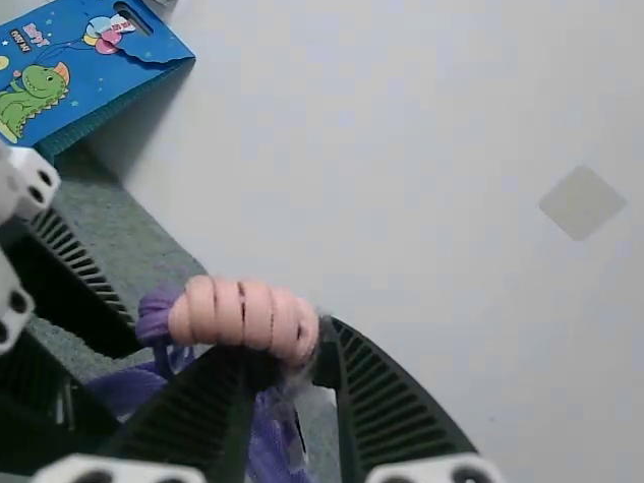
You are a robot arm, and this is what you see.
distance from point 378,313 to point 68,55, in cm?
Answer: 48.7 cm.
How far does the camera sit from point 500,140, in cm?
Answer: 46.4 cm.
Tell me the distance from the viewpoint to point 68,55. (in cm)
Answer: 56.3 cm.
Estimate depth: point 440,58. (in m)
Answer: 0.478 m.
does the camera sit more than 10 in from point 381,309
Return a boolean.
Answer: True
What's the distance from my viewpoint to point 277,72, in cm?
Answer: 56.1 cm.
